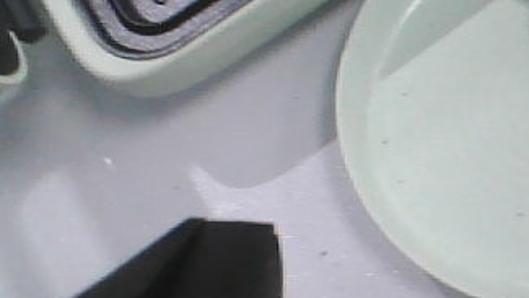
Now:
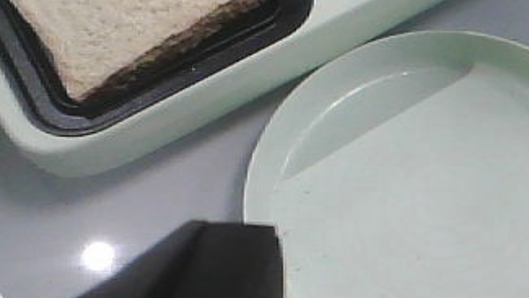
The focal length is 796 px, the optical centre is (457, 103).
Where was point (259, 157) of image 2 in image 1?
[350, 59]
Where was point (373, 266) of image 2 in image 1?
[484, 176]
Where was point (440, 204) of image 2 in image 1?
out of view
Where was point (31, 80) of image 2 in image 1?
out of view
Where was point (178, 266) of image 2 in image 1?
on the gripper
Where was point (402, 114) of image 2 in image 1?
out of view
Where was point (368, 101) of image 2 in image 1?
out of view
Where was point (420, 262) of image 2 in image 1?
out of view
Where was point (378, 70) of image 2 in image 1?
out of view
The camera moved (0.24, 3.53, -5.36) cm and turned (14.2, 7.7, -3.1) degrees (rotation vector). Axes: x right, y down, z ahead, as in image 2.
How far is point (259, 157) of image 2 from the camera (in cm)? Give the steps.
Same point in image 1: (350, 59)
Lens distortion: small
Without the rotation = (350, 59) rotated by (-14.2, -7.7, 3.1) degrees = (232, 251)
Parallax in y = 251 - 157 = 94 px
Pixels from centre = 251 - 103 = 148 px
Depth = (focal length · move down - pixels from centre · move ahead) / parallax = (796 · 3.53 - 148 · (-5.36)) / 94 = (2809.88 - (-793.28)) / 94 = 3603.16 / 94 = 38.3 cm
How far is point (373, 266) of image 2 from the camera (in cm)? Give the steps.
Same point in image 1: (484, 176)
Lens distortion: small
Without the rotation = (484, 176) rotated by (-14.2, -7.7, 3.1) degrees = (365, 384)
Parallax in y = 384 - 266 = 118 px
Pixels from centre = 384 - 103 = 281 px
Depth = (focal length · move down - pixels from centre · move ahead) / parallax = (796 · 3.53 - 281 · (-5.36)) / 118 = (2809.88 - (-1506.16)) / 118 = 4316.04 / 118 = 36.6 cm
